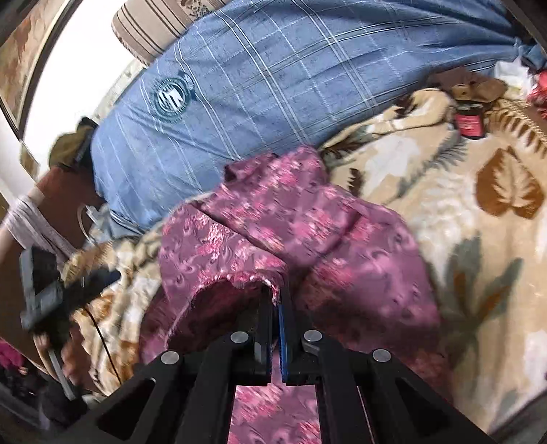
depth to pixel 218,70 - 39.8 cm
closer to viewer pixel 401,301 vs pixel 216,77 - Pixel 401,301
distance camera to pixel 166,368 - 5.6 cm
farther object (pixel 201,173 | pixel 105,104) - Pixel 105,104
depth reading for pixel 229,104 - 43.1 cm
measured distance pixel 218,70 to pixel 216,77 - 1.9 cm
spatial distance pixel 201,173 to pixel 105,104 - 72.9 cm
